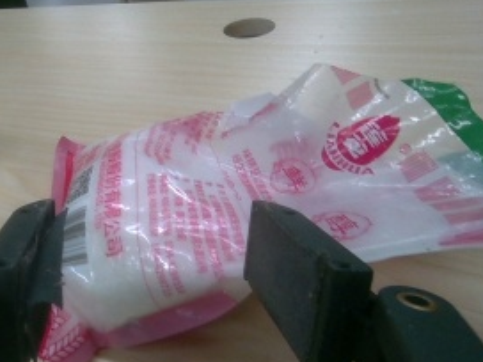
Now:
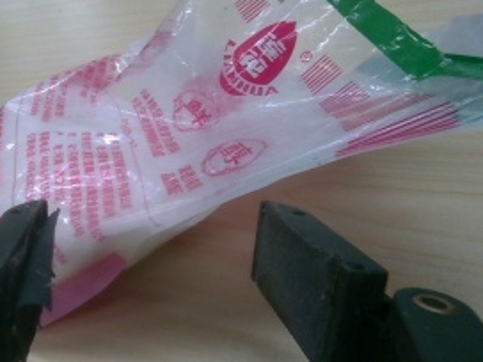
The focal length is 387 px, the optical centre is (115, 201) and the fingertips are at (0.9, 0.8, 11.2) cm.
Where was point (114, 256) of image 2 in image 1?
[223, 294]
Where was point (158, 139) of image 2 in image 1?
[258, 195]
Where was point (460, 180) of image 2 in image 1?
out of view
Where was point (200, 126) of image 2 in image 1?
[296, 191]
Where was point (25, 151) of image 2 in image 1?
[146, 189]
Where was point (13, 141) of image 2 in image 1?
[133, 177]
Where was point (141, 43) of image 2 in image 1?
[248, 108]
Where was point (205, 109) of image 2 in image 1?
[303, 176]
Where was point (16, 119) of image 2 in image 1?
[135, 158]
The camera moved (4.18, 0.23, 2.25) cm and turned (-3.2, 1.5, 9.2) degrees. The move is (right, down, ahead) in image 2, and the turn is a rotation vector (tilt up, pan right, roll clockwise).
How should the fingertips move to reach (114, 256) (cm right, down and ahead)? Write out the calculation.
In image 1: (223, 294)
Lens distortion: small
Corrected for the turn = (223, 294) rotated by (3.2, -1.5, -9.2) degrees = (223, 254)
Parallax in x = 223 − 114 = 109 px
Pixels from centre = 223 − 115 = 108 px
Depth = (focal length × move right − pixels from centre × move ahead) ÷ parallax = (387 × 4.18 − 108 × 2.25) ÷ 109 = (1617.66 − 243) ÷ 109 = 1374.66 ÷ 109 = 12.6 cm
Right of the camera = (x − centre x) × depth ÷ focal length = (114 − 115) × 12.6 ÷ 387 = 0.0 cm
Down from the camera = (y − centre y) × depth ÷ focal length = (256 − 201) × 12.6 ÷ 387 = 1.8 cm
Offset = (right, down, depth) − fingertips = (0.0, 1.8, 12.6) − (0.9, 0.8, 11.2) = (-0.9, 1.0, 1.4) cm
Between the fingers? maybe
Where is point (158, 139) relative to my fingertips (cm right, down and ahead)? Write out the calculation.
In image 1: (258, 195)
Lens distortion: small
Corrected for the turn = (258, 195) rotated by (3.2, -1.5, -9.2) degrees = (243, 152)
Parallax in x = 243 − 158 = 85 px
Pixels from centre = 243 − 115 = 128 px
Depth = (focal length × move right − pixels from centre × move ahead) ÷ parallax = (387 × 4.18 − 128 × 2.25) ÷ 85 = (1617.66 − 288) ÷ 85 = 1329.66 ÷ 85 = 15.6 cm
Right of the camera = (x − centre x) × depth ÷ focal length = (158 − 115) × 15.6 ÷ 387 = 1.7 cm
Down from the camera = (y − centre y) × depth ÷ focal length = (139 − 201) × 15.6 ÷ 387 = -2.5 cm
Offset = (right, down, depth) − fingertips = (1.7, -2.5, 15.6) − (0.9, 0.8, 11.2) = (0.8, -3.3, 4.4) cm
Between the fingers? no
